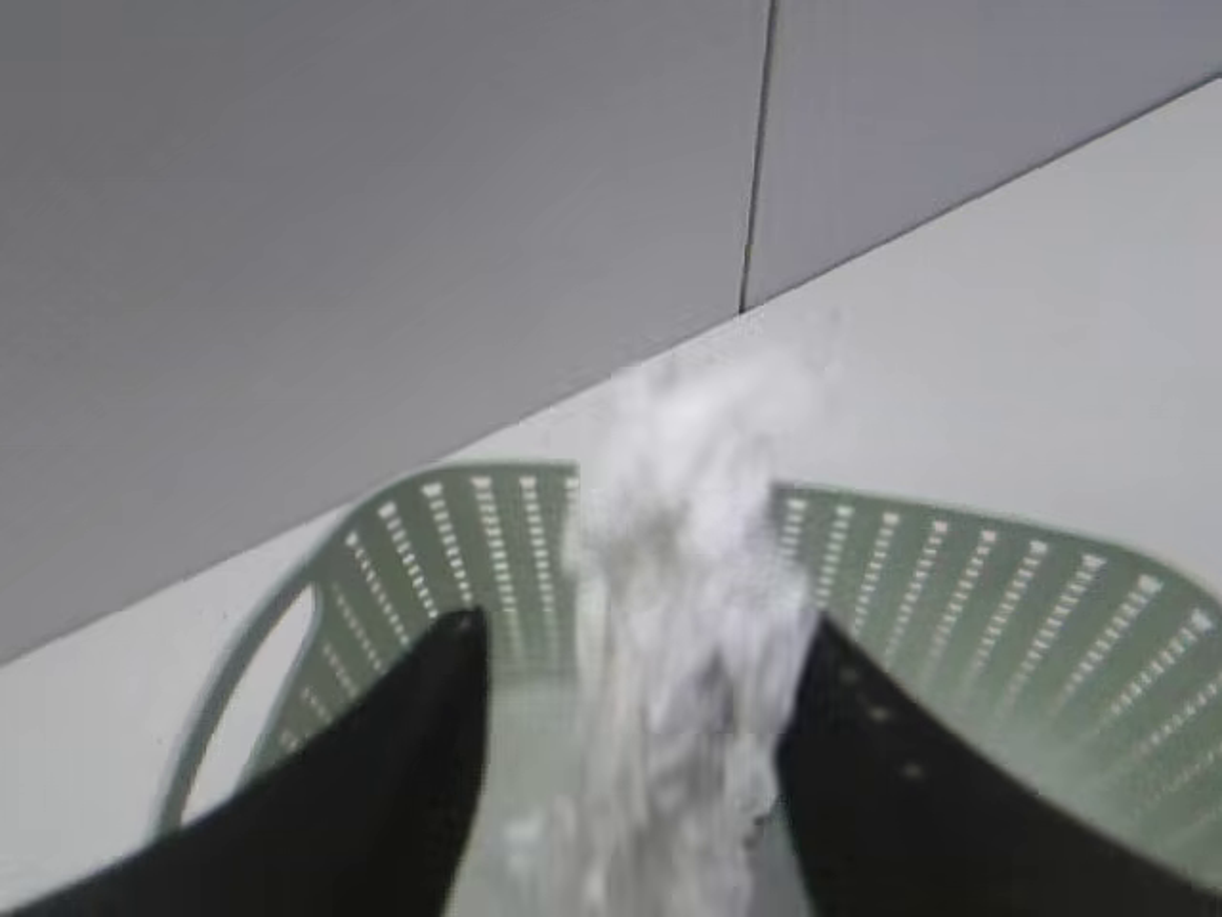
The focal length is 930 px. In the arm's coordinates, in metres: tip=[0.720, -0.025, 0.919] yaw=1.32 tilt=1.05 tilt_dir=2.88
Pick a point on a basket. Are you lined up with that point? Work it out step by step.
Basket: pixel (993, 610)
Going straight down, the gripper lands: below the picture
Gap right in the picture ≈ 0.091 m
Gap up in the picture ≈ 0.063 m
Picture right, in the arm's axes = (cos(yaw), sin(yaw)) = (cos(1.32), sin(1.32)) = (0.248, 0.969)
Picture up, in the arm's axes = (-sin(yaw), cos(yaw)) = (-0.969, 0.248)
Move = gap right × picture right + gap up × picture up = 0.091 × (0.248, 0.969) + 0.063 × (-0.969, 0.248) = (-0.038, 0.104) m
Goal = tip + move = (0.720, -0.025) + (-0.038, 0.104) = (0.682, 0.079) m
Length of the move = √((-0.038)² + 0.104²) = 0.111 m
Lined up (within 0.02 m)? 0.111 ≥ 0.02, so no
